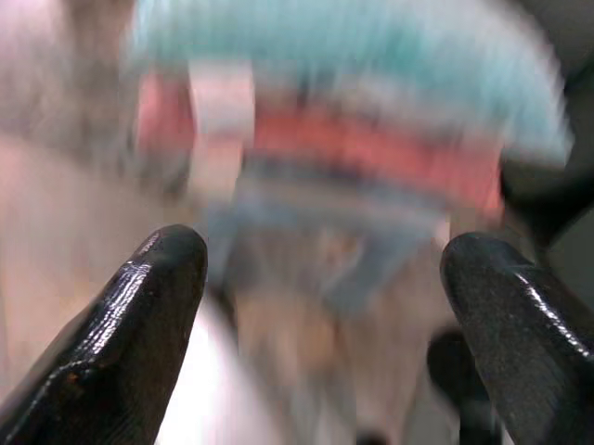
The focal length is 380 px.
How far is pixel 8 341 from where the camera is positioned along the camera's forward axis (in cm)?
49.6

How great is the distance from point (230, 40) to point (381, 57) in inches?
4.50

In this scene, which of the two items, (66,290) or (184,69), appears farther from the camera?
(66,290)

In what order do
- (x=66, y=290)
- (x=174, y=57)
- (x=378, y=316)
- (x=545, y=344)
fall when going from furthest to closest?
(x=378, y=316) > (x=66, y=290) > (x=174, y=57) > (x=545, y=344)

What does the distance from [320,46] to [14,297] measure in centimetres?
54.1

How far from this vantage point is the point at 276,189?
1.230 ft

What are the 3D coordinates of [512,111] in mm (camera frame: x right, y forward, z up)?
(187, 333, 97)

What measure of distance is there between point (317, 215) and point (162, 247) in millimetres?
322

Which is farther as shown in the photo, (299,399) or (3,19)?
(3,19)

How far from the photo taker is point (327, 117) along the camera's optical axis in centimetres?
32.2

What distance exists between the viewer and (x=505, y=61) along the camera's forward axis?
32.4 centimetres

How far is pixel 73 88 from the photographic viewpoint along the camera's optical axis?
2.603 ft

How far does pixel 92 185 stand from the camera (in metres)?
0.730

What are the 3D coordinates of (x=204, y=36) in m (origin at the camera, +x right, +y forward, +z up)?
(-0.065, 0.252, 0.124)

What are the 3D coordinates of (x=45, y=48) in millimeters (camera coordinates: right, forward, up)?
(-554, 807, 370)

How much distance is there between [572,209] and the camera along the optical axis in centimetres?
86.6

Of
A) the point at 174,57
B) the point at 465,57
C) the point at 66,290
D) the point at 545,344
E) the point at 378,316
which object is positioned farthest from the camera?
the point at 378,316

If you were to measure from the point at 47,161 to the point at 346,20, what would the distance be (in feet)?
2.289

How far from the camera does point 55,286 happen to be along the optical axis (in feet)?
1.812

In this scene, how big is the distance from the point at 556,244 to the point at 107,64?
1102 mm

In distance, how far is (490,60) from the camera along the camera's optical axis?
0.317 metres

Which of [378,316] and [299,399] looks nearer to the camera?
[299,399]

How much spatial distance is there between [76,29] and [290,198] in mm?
798
